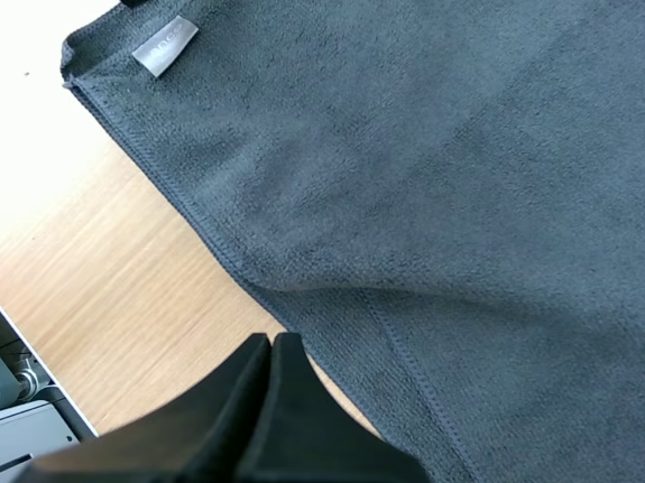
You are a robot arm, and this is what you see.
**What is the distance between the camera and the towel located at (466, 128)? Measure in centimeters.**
20.5cm.

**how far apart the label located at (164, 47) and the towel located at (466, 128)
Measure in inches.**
6.2in.

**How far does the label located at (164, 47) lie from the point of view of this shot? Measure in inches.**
8.7in.

